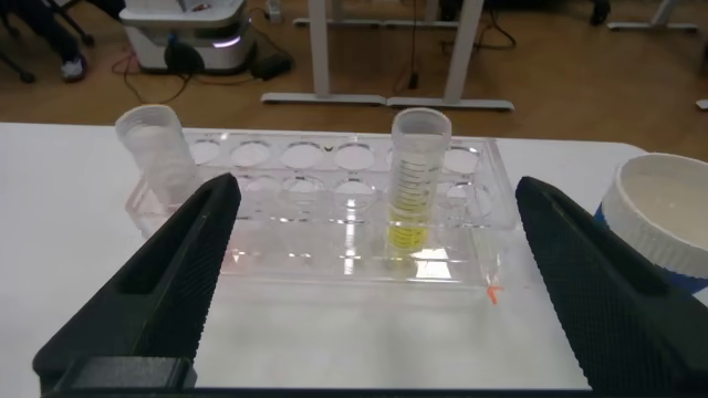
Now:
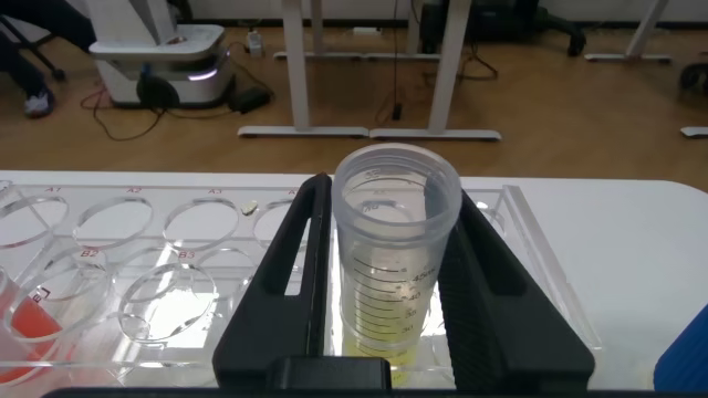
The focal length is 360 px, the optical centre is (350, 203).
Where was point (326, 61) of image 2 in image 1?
[345, 28]
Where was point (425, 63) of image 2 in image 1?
[443, 31]
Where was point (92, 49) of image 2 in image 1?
[122, 15]
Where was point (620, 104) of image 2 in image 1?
[637, 76]
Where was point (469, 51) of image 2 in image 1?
[488, 19]
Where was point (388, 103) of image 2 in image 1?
[406, 72]
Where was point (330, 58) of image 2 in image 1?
[348, 24]
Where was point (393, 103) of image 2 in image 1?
[410, 72]
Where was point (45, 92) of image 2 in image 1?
[79, 57]
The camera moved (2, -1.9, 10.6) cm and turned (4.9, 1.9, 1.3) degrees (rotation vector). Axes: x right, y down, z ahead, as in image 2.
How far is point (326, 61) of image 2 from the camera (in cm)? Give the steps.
Same point in image 1: (345, 28)
Lens distortion: small
Corrected for the turn = (345, 28) rotated by (-4.9, -1.9, -1.3) degrees = (330, 65)
Shift in x = 330 - 326 = 4 px, too small to triangulate
Estimated depth ~ 230.4 cm
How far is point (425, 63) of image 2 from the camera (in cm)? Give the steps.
Same point in image 1: (443, 31)
Lens distortion: small
Corrected for the turn = (443, 31) rotated by (-4.9, -1.9, -1.3) degrees = (424, 67)
Shift in y = 67 - 63 = 4 px, too small to triangulate
Estimated depth ~ 228.5 cm
